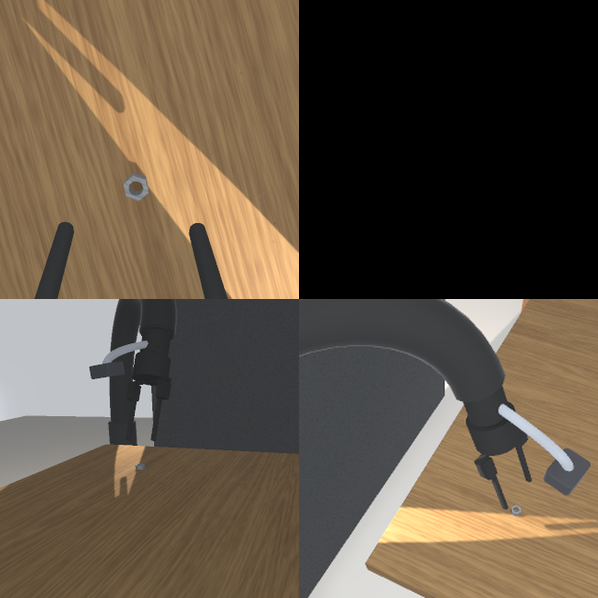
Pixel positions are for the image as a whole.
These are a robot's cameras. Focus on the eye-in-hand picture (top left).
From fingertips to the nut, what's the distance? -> approximately 5.2cm
